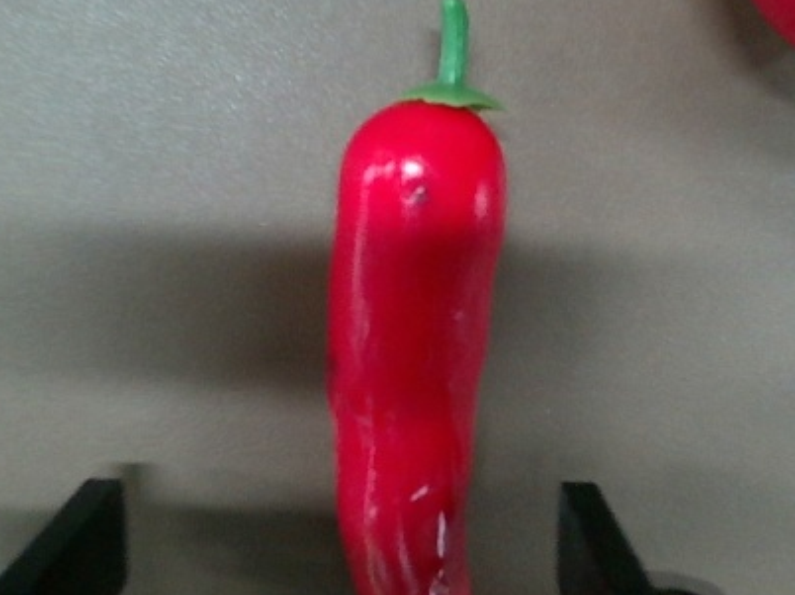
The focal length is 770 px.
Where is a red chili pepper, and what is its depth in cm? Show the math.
Location: (418, 236)
Edge pixels: (330, 333), (487, 336)
Size in the image = √((487 − 330)² + (336 − 333)²) = 157 px
Real size ≈ 3.0 cm
Depth = focal length × real size / size in the image = 770 × 3.0 / 157 = 14.7 cm
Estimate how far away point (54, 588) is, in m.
0.120
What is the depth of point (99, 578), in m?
0.138
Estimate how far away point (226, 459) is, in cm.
15.9
